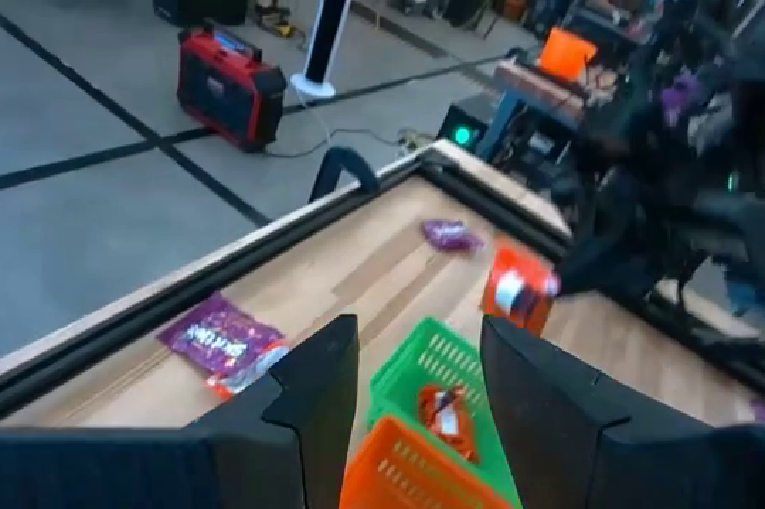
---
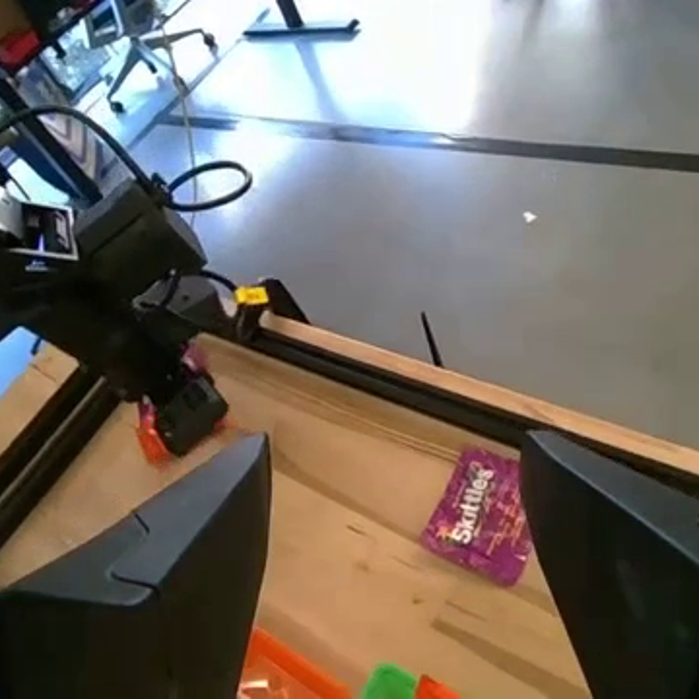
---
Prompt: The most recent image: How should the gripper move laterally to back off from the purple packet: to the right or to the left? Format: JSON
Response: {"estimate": "left"}

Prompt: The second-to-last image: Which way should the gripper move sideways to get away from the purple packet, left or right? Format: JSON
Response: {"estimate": "right"}

